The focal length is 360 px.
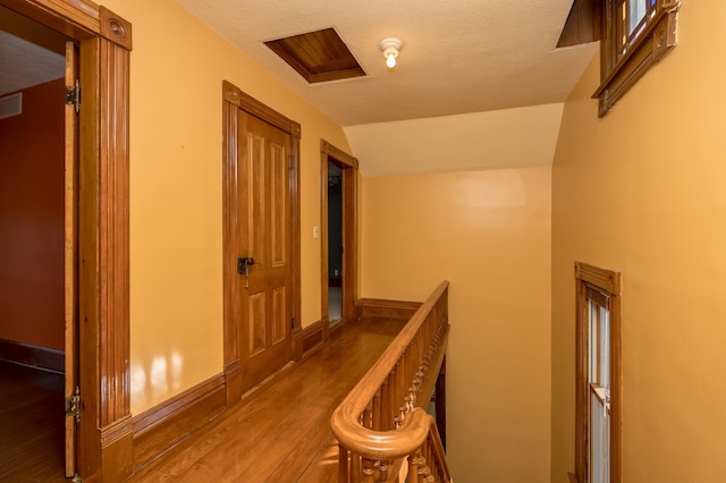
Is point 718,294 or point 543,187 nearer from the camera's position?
point 718,294

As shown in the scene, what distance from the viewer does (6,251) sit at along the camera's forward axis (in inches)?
124

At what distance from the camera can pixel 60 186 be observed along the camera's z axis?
2.89 metres

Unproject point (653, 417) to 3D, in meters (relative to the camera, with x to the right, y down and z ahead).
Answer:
(1.45, 0.88, 1.77)

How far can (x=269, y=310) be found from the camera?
2867 millimetres

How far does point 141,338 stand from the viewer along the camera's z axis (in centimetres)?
178

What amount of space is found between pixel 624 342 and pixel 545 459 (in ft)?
9.85

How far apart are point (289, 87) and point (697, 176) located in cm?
283

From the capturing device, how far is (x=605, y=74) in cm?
239

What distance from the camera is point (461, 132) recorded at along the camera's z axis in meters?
4.06

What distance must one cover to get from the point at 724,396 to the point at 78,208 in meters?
2.73

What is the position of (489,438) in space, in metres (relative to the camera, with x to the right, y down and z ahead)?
(1.61, 2.50, 4.52)

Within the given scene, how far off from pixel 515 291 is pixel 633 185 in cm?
263

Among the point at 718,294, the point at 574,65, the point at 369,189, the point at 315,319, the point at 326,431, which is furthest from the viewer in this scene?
the point at 369,189

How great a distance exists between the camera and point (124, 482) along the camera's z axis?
168 centimetres

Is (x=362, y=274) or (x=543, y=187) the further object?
(x=362, y=274)

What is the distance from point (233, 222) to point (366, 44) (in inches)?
60.1

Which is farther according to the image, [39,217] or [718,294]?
[39,217]

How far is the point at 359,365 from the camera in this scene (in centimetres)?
317

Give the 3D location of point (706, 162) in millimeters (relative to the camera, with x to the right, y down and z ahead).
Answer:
(1308, -301, 1355)

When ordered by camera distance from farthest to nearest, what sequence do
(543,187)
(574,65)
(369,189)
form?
(369,189) > (543,187) > (574,65)

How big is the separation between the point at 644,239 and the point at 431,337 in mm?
1901

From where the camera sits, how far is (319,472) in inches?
69.7
